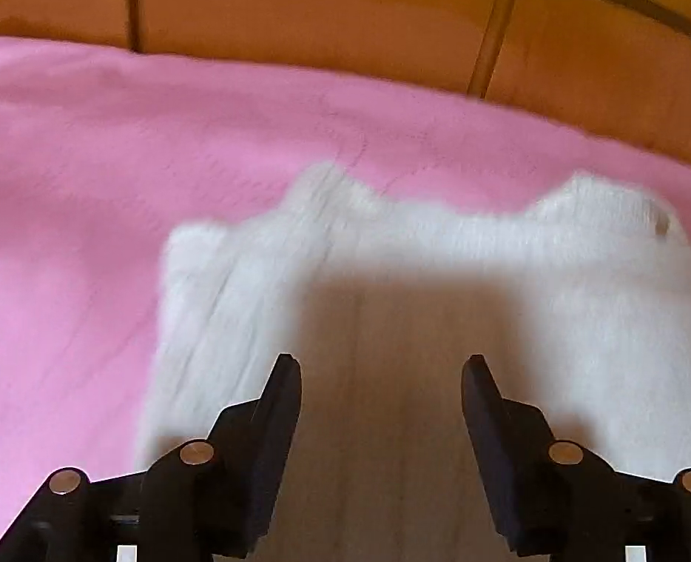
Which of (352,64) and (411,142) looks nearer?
(411,142)

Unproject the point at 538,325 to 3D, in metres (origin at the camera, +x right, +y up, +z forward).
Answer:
(0.083, -0.020, 0.184)

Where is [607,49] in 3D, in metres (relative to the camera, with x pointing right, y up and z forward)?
(0.276, 0.247, 0.382)

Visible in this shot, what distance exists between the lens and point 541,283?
19.9 centimetres

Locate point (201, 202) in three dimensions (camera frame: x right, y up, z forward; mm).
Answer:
(-85, 45, 256)

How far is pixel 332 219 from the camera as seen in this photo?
8.50 inches

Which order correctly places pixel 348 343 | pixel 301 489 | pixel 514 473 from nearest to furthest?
pixel 514 473, pixel 301 489, pixel 348 343

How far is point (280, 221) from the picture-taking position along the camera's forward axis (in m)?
0.211

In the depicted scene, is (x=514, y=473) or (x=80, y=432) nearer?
(x=514, y=473)

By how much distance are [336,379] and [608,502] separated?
0.364 ft

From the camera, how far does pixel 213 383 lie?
0.513 ft

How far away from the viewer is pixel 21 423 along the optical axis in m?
0.149

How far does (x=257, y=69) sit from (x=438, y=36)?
185 millimetres

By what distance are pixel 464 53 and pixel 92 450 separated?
460 mm

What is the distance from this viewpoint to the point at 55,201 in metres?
0.241

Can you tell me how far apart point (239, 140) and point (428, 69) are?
0.241m

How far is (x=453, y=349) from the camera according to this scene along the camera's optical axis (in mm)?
175

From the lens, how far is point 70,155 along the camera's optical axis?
276 millimetres

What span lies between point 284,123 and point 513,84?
0.263m

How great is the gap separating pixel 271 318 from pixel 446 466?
8.6 centimetres

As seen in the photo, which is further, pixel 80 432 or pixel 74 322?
pixel 74 322

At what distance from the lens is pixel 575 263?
21.0 cm

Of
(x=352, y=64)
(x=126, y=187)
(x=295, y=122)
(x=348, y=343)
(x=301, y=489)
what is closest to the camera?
(x=301, y=489)
